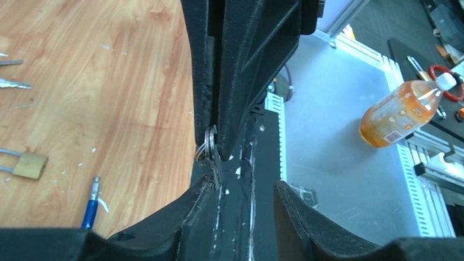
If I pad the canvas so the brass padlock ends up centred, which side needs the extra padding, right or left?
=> left
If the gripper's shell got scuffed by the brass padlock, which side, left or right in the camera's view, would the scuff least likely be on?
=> right
